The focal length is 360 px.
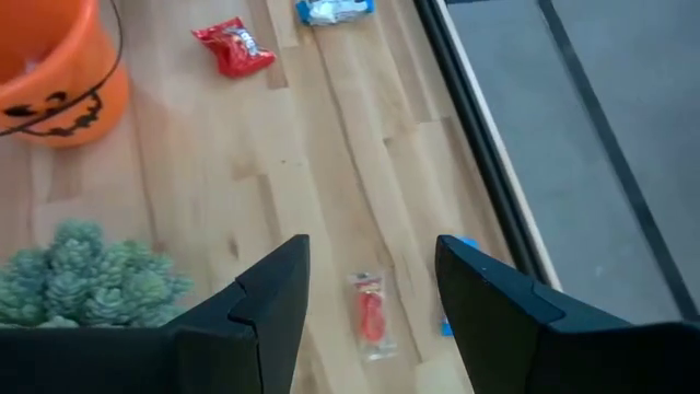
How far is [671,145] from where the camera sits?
150.7cm

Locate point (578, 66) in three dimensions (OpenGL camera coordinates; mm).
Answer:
(1020, 569, -1557)

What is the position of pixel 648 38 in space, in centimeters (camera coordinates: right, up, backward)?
(141.4, 73.3, -165.6)

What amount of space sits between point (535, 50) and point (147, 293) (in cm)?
176.8

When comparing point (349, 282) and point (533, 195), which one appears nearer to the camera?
point (349, 282)

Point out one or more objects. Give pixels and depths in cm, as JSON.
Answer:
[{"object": "red wrapped sweet", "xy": [372, 315], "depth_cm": 34.3}]

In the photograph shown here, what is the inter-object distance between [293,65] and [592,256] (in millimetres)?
1380

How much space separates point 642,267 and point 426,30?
1432 millimetres

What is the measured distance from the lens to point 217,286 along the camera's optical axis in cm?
33.5

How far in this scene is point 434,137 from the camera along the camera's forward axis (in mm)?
407

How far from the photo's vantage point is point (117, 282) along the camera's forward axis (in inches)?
8.80

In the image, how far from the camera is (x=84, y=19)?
0.816ft

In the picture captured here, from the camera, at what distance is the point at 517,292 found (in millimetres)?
70

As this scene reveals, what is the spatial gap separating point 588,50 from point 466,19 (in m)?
0.584

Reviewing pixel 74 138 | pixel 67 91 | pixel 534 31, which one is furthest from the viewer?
pixel 534 31

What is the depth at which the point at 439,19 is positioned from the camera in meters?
0.438

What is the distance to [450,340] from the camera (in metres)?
0.346

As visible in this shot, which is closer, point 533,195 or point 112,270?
point 112,270
